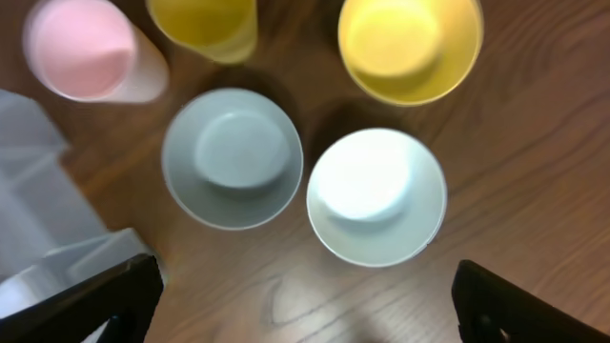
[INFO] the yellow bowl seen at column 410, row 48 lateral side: right
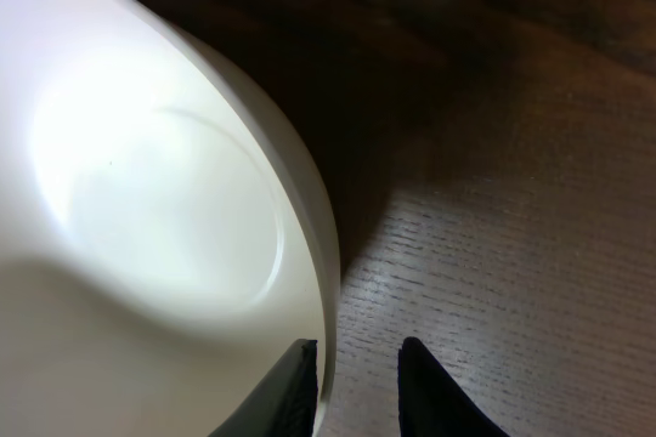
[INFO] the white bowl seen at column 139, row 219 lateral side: left
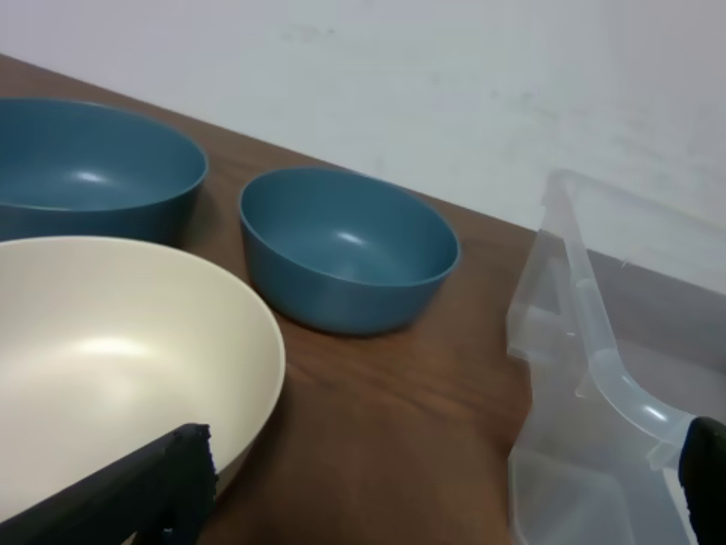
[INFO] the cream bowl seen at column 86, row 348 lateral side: left
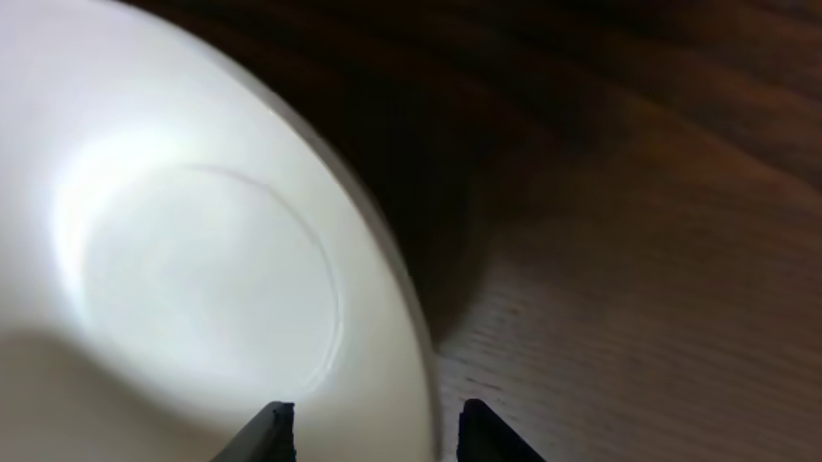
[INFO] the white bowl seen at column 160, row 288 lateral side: left
